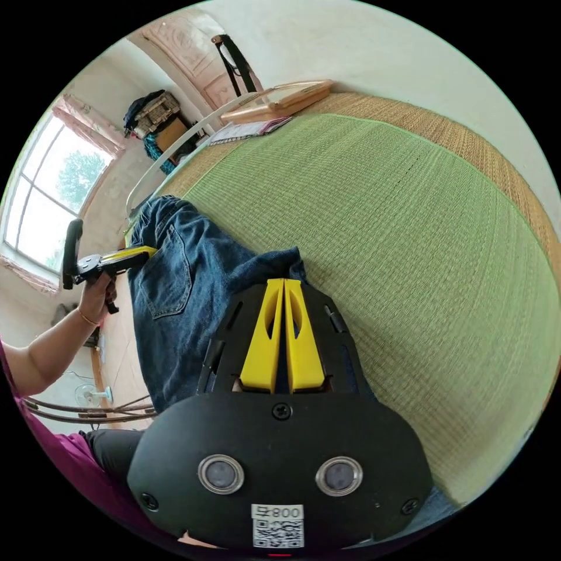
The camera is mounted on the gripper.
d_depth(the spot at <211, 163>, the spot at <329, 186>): 209 millimetres.
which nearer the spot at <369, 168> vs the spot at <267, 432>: The spot at <267, 432>.
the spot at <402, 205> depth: 201 millimetres.
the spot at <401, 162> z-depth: 215 millimetres.
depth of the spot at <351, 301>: 198 millimetres.
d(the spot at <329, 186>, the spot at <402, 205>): 132 millimetres.
